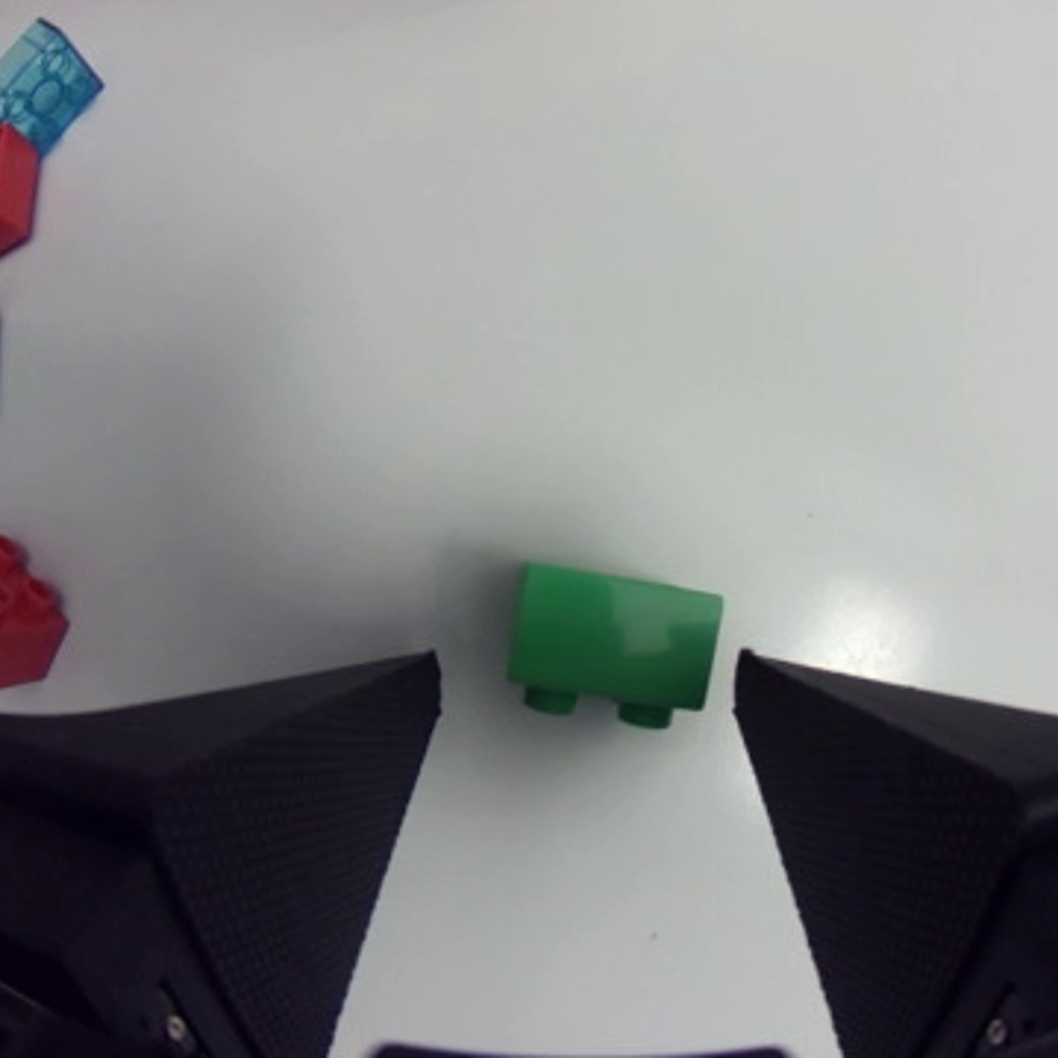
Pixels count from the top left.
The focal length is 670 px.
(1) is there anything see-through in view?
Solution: yes, there's a see-through blue brick in the top left corner.
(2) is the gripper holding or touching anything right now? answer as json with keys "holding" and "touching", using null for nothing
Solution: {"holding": null, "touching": null}
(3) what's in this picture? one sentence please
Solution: a green toy brick lies on its side on a white surface between two black gripper fingers, with some red and clear blue toy bricks at the left edge.
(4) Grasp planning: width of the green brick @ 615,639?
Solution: Approx. 1.9 centimeters.
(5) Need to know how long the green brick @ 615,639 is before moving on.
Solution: Approx. 3.2 centimeters.
